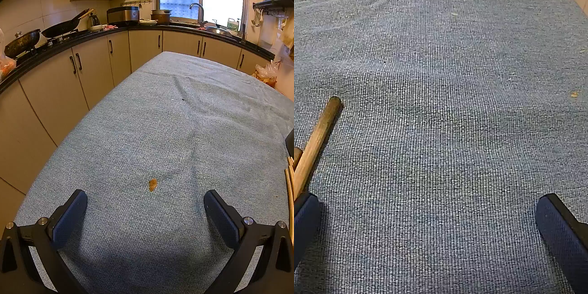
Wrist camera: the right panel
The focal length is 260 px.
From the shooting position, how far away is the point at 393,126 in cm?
13.6

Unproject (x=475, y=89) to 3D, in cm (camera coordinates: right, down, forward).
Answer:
(2.1, -3.4, 15.1)

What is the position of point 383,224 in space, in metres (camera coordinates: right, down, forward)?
(-0.025, 0.035, 0.110)

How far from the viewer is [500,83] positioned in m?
0.155

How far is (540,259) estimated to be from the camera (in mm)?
103

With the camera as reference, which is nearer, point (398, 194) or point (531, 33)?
point (398, 194)

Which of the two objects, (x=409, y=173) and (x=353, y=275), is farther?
(x=409, y=173)

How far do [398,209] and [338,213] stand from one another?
0.028 metres

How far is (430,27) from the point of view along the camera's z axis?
0.600 ft

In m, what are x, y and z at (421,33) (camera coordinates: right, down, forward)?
(-0.014, -0.084, 0.179)

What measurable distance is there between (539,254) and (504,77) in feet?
0.353

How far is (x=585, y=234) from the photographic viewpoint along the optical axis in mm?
78

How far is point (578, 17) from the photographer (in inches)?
8.23

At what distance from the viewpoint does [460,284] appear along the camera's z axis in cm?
9.7

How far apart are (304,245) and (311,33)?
6.74 inches

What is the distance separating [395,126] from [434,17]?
0.110 m

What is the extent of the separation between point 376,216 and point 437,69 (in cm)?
9.8

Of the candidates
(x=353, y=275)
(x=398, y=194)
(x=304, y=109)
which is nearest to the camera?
(x=353, y=275)

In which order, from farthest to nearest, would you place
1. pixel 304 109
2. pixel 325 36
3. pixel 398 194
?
1. pixel 325 36
2. pixel 304 109
3. pixel 398 194

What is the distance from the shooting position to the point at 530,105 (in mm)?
147

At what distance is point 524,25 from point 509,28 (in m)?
0.017

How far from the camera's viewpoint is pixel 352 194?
11.6cm

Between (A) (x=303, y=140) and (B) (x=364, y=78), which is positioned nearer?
(A) (x=303, y=140)
